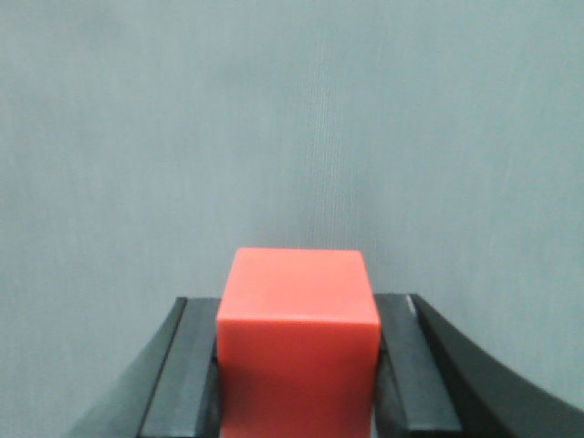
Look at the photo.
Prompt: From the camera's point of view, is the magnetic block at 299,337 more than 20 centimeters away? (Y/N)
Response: N

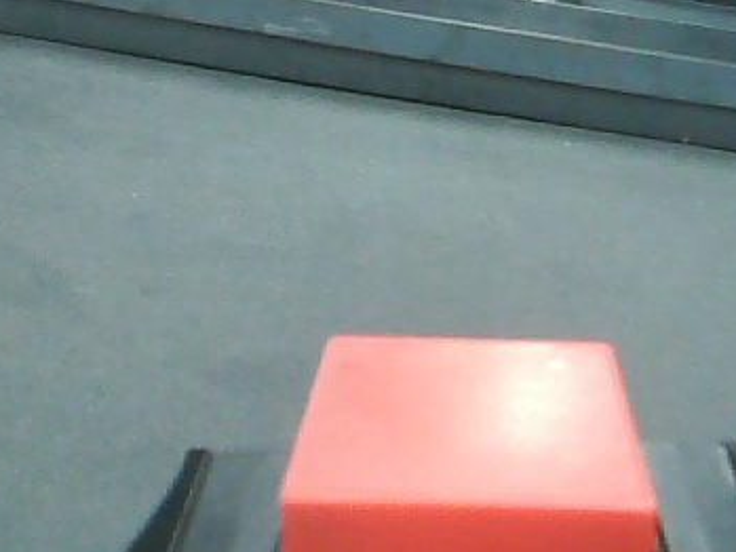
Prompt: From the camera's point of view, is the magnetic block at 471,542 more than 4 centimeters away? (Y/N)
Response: Y

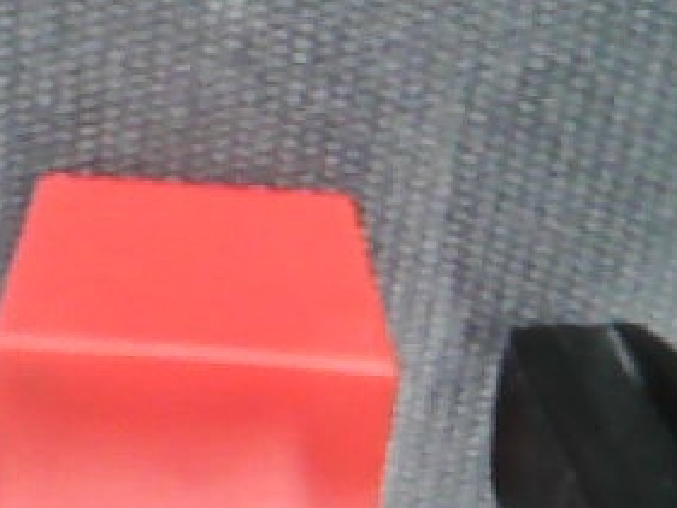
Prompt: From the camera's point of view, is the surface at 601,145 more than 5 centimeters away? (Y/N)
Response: Y

